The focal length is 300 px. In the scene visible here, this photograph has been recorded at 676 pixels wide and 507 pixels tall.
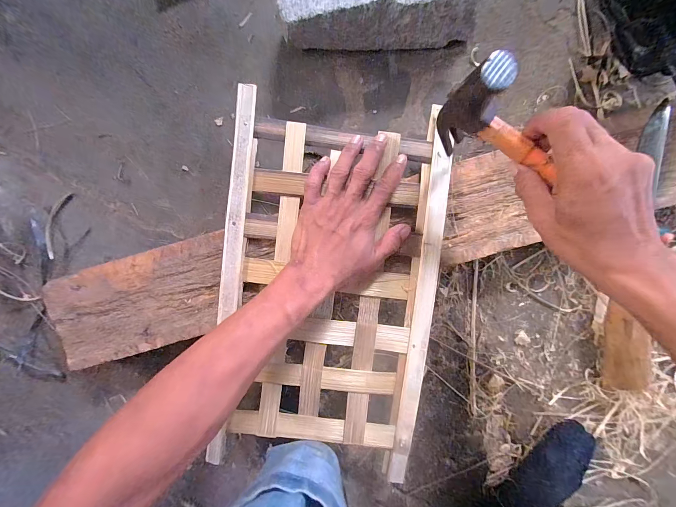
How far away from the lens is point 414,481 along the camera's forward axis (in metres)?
0.424

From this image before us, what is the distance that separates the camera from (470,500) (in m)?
0.423

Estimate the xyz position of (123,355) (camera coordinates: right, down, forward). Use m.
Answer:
(-0.248, 0.118, 0.349)

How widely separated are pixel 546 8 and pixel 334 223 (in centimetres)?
37.1

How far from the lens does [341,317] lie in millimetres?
402

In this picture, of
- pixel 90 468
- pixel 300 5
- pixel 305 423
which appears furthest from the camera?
pixel 305 423

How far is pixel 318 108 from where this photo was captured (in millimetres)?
372

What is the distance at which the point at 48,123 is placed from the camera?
1.235 feet

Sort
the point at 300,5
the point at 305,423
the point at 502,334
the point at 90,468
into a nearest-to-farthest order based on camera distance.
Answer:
the point at 90,468 < the point at 300,5 < the point at 305,423 < the point at 502,334

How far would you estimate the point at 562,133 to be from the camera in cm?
20.3

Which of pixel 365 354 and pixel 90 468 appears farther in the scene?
pixel 365 354

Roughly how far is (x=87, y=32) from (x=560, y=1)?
571 mm

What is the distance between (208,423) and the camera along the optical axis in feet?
0.784

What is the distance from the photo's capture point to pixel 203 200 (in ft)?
1.250

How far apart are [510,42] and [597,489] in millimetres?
612

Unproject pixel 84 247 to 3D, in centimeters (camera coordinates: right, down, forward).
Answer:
(-32.5, -0.8, 38.7)

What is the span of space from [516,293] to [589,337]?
11.9cm

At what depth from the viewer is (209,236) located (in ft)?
1.117

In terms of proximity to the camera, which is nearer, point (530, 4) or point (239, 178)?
point (239, 178)

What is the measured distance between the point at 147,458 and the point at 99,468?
0.028 m

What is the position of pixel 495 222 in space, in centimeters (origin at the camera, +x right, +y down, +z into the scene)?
(17.8, -3.6, 34.2)

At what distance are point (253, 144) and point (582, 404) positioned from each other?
53.6cm

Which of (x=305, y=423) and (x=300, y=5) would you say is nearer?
(x=300, y=5)
